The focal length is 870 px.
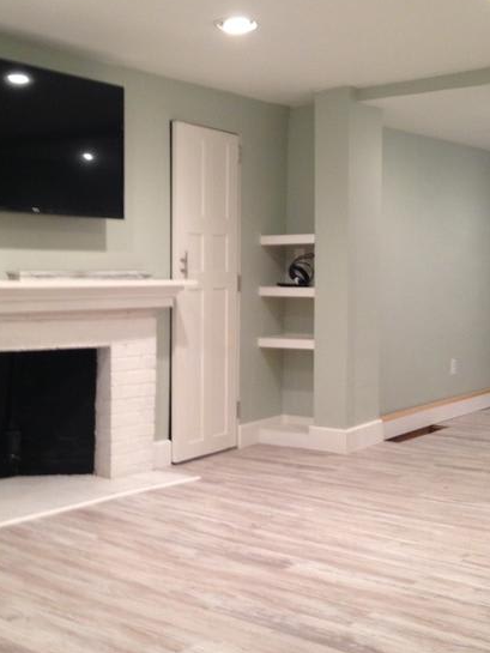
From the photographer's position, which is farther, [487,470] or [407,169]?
[407,169]

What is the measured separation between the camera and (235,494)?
172 inches

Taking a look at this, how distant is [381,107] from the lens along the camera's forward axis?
18.2 ft

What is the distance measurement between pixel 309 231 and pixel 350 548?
2.85 m

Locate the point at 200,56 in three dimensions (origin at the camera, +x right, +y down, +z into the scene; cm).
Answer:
(-23, -141, 453)

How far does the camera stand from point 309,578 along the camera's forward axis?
3.13m

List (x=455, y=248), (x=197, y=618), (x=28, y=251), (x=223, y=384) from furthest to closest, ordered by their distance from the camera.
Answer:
(x=455, y=248), (x=223, y=384), (x=28, y=251), (x=197, y=618)

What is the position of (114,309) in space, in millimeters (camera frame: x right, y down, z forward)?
(-679, -87, 4489)

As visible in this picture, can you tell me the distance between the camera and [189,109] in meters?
5.13

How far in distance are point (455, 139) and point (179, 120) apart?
2680mm

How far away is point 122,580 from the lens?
308 centimetres

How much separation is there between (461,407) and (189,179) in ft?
10.2

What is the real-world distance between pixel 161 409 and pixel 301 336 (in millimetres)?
1337

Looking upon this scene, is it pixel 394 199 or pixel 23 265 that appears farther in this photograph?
pixel 394 199

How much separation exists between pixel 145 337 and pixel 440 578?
2173 millimetres

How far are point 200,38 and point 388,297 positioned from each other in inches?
102

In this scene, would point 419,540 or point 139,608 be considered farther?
point 419,540

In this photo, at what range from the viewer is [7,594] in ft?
9.59

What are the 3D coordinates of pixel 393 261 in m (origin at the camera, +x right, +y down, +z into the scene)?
(1.06, -0.46, 6.21)

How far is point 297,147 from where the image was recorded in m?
5.91

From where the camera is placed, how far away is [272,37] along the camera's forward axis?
4.19m

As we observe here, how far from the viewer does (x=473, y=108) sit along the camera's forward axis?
18.2 feet

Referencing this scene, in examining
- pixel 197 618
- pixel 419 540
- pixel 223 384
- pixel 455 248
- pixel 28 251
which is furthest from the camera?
pixel 455 248
